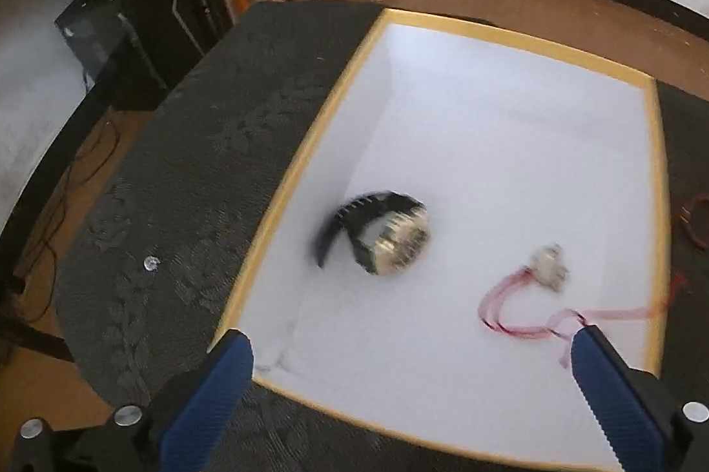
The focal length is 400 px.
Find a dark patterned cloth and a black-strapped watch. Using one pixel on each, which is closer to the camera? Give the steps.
Dark patterned cloth: pixel (149, 270), depth ≈ 31.6 cm
Black-strapped watch: pixel (386, 247), depth ≈ 28.2 cm
Comparison: 28.2 < 31.6
Closer to the camera: black-strapped watch
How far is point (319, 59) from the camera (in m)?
0.439
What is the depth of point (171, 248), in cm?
32.8
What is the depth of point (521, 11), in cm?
120.6
